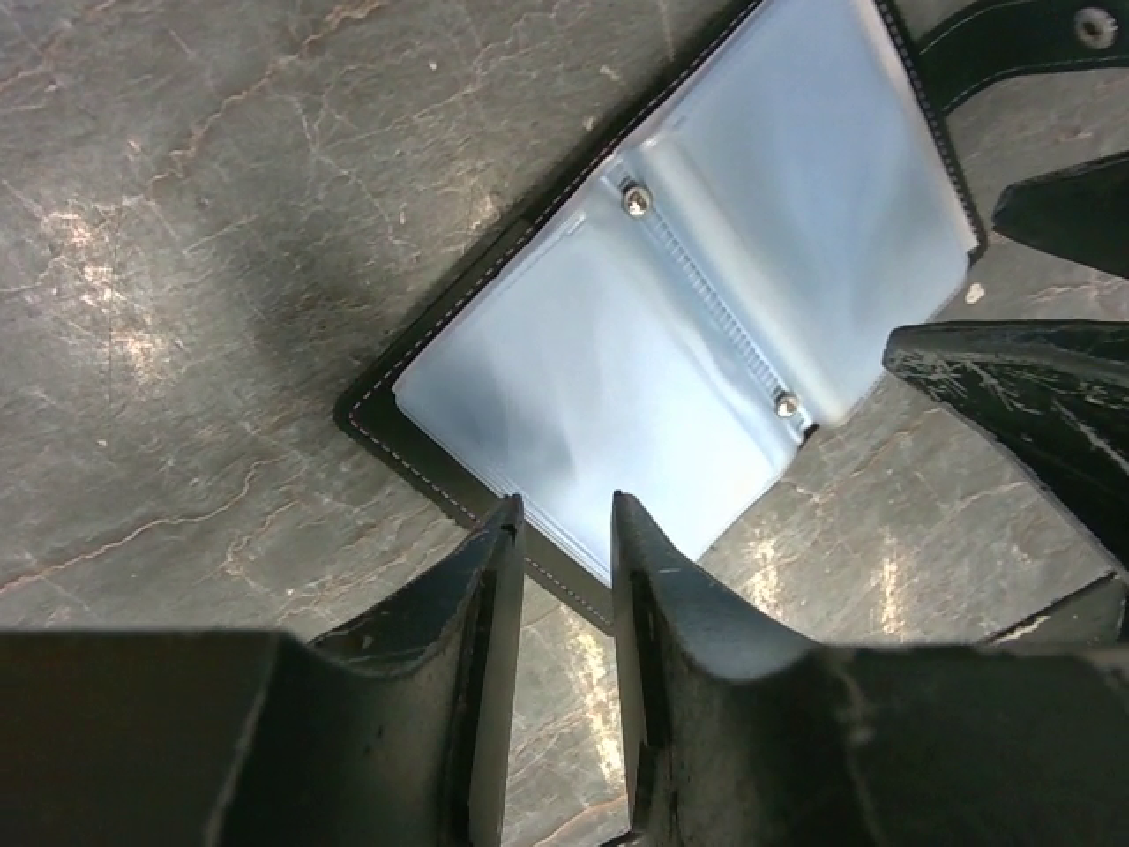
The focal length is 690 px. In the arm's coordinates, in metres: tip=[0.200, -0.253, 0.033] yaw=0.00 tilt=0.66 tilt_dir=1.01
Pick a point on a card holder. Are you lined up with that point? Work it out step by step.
Card holder: pixel (695, 307)
Going straight down, the gripper lands at: (538, 486)
Offset right in the image ~ 0.039 m
Offset up in the image ~ 0.041 m
Image right, in the arm's axes = (cos(yaw), sin(yaw)) = (cos(0.00), sin(0.00)) = (1.000, 0.000)
Image up, in the arm's axes = (-sin(yaw), cos(yaw)) = (0.000, 1.000)
Move = offset right * image right + offset up * image up = 0.039 * (1.000, 0.000) + 0.041 * (0.000, 1.000) = (0.039, 0.041) m
New position = tip + move = (0.200, -0.253) + (0.039, 0.041) = (0.239, -0.212) m
Length of the move = sqrt(0.039**2 + 0.041**2) = 0.057 m
Lined up (within 0.02 m)? 0.057 >= 0.02, so no
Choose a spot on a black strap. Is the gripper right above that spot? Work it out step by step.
Black strap: pixel (1001, 39)
Going straight down, the gripper lands at: (538, 486)
Offset right in the image ~ 0.116 m
Offset up in the image ~ 0.102 m
Image right, in the arm's axes = (cos(yaw), sin(yaw)) = (cos(0.00), sin(0.00)) = (1.000, 0.000)
Image up, in the arm's axes = (-sin(yaw), cos(yaw)) = (0.000, 1.000)
Move = offset right * image right + offset up * image up = 0.116 * (1.000, 0.000) + 0.102 * (0.000, 1.000) = (0.116, 0.102) m
New position = tip + move = (0.200, -0.253) + (0.116, 0.102) = (0.316, -0.151) m
Length of the move = sqrt(0.116**2 + 0.102**2) = 0.154 m
Lined up (within 0.02 m)? 0.154 >= 0.02, so no
